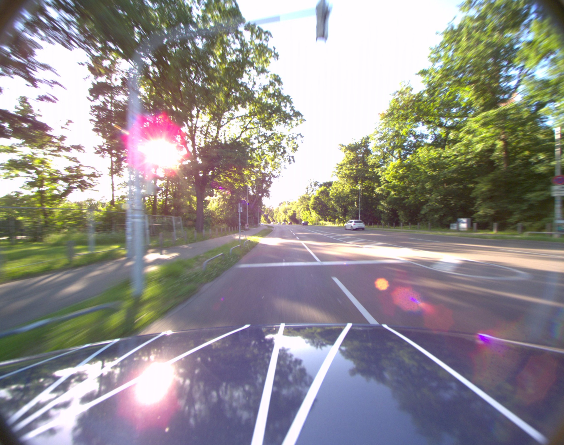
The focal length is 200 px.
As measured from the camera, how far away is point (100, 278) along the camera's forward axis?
19.3ft

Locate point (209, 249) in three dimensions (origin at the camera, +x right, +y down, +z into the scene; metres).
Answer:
(-4.41, 1.48, 11.84)

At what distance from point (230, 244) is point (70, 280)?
315 inches

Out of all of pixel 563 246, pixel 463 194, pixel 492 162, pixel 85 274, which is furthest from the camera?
pixel 463 194

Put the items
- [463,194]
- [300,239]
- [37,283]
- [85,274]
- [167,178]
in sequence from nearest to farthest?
[37,283] < [85,274] < [300,239] < [463,194] < [167,178]

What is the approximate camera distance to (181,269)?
6.63m

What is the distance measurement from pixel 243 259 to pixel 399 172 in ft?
103

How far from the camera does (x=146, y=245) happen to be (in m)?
13.1

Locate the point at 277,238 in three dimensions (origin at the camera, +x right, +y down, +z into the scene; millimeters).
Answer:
(-539, 1364, 19353)

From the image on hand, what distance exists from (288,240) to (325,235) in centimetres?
526

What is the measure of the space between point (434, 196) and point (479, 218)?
15.6 feet

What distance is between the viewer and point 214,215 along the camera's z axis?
103ft

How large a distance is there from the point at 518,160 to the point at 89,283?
28.3 meters

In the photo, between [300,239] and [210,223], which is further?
[210,223]

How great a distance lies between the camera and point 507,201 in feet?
53.8

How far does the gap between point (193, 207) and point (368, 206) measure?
3625 centimetres

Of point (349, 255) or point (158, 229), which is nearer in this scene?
point (349, 255)

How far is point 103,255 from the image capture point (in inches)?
335

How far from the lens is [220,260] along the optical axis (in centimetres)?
876

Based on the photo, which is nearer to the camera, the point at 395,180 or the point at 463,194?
the point at 463,194

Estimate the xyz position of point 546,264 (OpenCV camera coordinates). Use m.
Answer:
(8.39, 1.26, 6.31)

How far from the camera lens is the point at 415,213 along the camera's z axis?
35.5m

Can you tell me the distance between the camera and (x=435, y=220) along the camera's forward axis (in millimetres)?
25296
